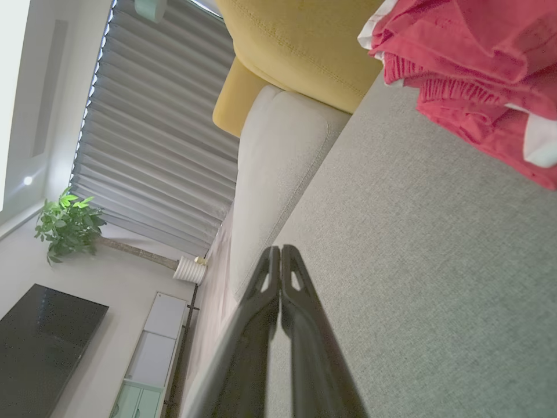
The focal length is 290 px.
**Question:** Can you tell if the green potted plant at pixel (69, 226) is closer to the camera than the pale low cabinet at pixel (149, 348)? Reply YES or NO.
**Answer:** NO.

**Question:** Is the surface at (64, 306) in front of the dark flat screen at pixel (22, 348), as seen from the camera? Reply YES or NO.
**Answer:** NO.

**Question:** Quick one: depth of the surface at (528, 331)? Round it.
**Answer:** It's 12 cm away.

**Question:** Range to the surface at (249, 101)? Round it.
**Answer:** Close to 281 cm.

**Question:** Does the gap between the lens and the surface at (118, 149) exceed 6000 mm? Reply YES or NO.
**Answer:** NO.

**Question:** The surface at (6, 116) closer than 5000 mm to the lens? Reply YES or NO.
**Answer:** YES.

